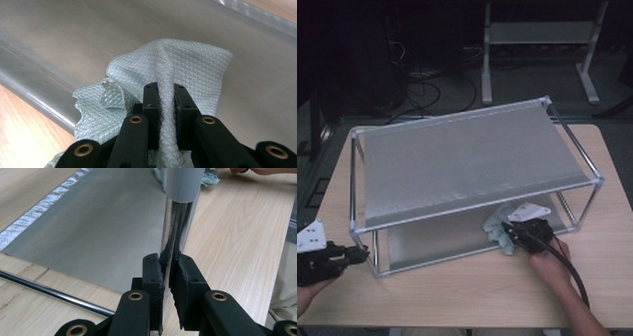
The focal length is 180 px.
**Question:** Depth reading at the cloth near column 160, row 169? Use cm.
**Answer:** About 37.8 cm.

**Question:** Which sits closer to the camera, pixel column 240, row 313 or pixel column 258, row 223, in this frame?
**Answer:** Pixel column 240, row 313.

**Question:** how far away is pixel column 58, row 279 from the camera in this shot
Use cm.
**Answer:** About 23.2 cm.

